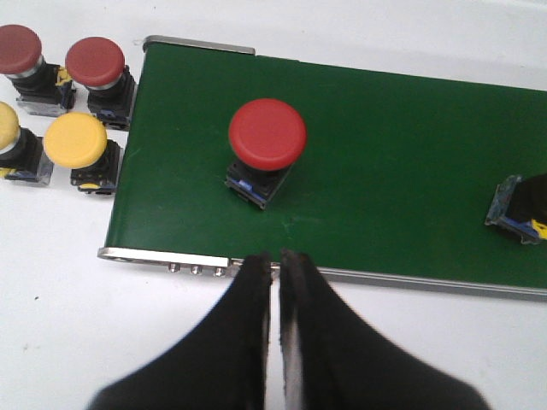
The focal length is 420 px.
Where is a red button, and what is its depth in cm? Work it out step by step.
Position in the image: (267, 132)
Opposite edges: (229, 134), (306, 134)
Apparent size = 306 − 229 = 77 px
Real size ≈ 3.9 cm
Distance from the camera = focal length × real size / apparent size = 420 × 3.9 / 77 = 21.3 cm
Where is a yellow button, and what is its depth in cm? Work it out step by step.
Position in the image: (74, 140)
Opposite edges: (75, 113), (75, 168)
Apparent size = 168 − 113 = 55 px
Real size ≈ 3.6 cm
Distance from the camera = focal length × real size / apparent size = 420 × 3.6 / 55 = 27.5 cm
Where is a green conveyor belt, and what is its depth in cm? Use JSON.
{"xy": [386, 192], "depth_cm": 28.2}
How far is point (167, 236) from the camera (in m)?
0.259
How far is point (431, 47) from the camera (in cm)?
40.5
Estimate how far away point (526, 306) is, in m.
0.340
